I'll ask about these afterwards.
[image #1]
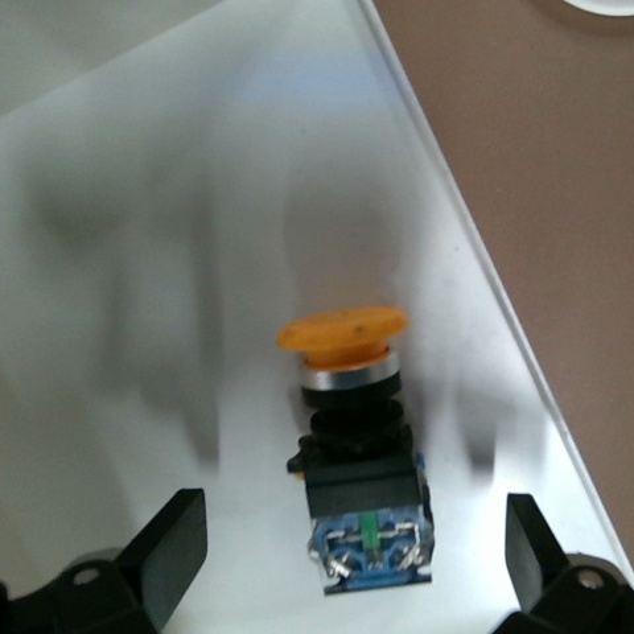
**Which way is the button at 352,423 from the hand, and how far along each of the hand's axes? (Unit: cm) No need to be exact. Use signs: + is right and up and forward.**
(0, 3, -1)

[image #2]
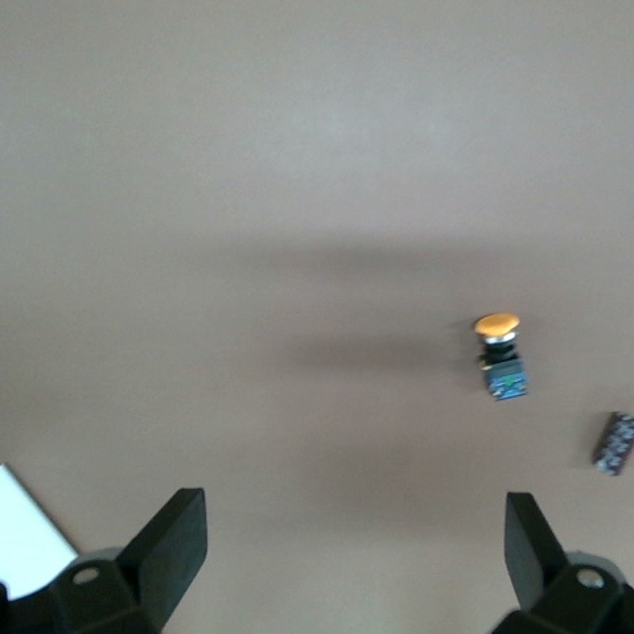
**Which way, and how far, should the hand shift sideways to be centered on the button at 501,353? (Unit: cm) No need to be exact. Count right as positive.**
12

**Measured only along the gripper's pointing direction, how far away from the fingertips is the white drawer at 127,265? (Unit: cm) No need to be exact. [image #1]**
2

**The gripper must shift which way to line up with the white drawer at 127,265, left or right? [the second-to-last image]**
left

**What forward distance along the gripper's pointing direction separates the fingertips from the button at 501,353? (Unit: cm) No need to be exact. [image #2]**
33

